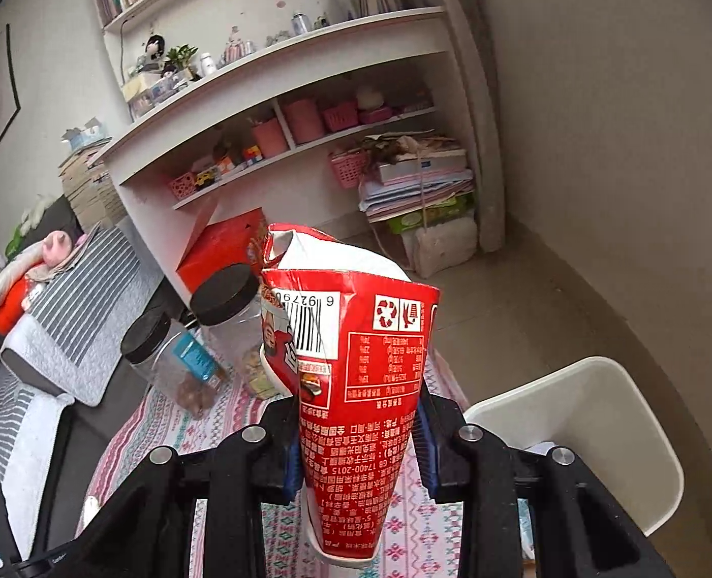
estimated depth of the spot at <618, 341> = 0.493 m
estimated depth of the spot at <237, 405> = 0.416 m
estimated depth of the crushed red noodle cup seen at <354, 332> = 0.073 m
estimated depth of the spot at <477, 349> = 0.680 m
estimated depth of the white bin seen at <593, 424> = 0.300 m
estimated depth of the spot at <190, 328> = 1.105 m
which nearer the spot at <434, 231> vs the spot at <158, 344> = the spot at <158, 344>
depth to the spot at <525, 191> = 0.768 m
